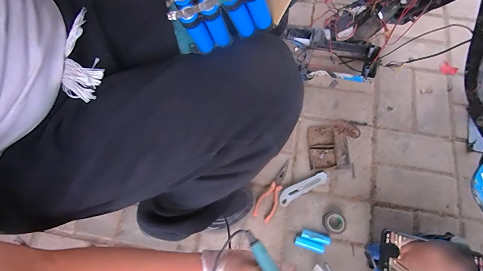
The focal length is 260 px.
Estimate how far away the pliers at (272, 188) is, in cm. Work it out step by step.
Edge pixels: (289, 160), (264, 222)
True span across the view ≈ 16.5 cm
Span in the image = √((289 - 264)² + (222 - 160)²) = 67 px
Depth = focal length × true span / span in the image = 260 × 16.5 / 67 = 64.0 cm
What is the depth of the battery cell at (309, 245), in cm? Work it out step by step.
Edge pixels: (294, 239), (324, 250)
True span across the view ≈ 7.4 cm
Span in the image = √((324 - 294)² + (250 - 239)²) = 32 px
Depth = focal length × true span / span in the image = 260 × 7.4 / 32 = 60.1 cm
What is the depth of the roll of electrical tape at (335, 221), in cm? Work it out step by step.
Edge pixels: (322, 222), (346, 222)
True span across the view ≈ 5.6 cm
Span in the image = 346 - 322 = 24 px
Depth = focal length × true span / span in the image = 260 × 5.6 / 24 = 60.7 cm
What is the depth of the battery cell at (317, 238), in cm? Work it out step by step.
Edge pixels: (301, 232), (331, 241)
True span across the view ≈ 7.3 cm
Span in the image = √((331 - 301)² + (241 - 232)²) = 31 px
Depth = focal length × true span / span in the image = 260 × 7.3 / 31 = 61.2 cm
